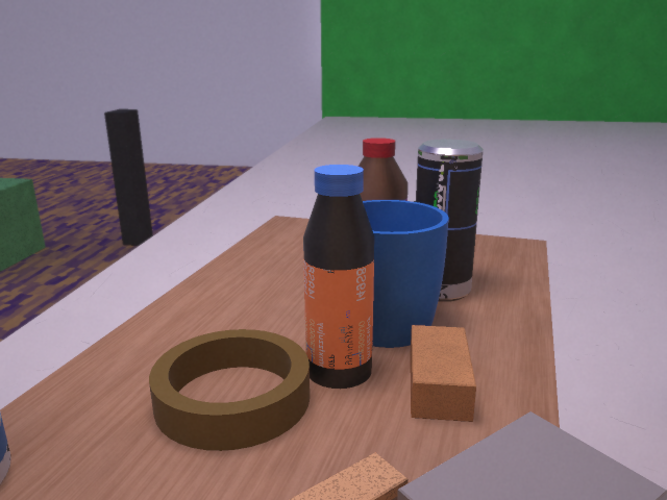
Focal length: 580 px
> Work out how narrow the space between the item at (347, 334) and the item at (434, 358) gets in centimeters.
2.6cm.
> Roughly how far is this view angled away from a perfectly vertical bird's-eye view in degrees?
70°.
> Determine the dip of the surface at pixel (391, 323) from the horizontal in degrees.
81°.
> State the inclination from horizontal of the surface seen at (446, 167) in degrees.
90°.
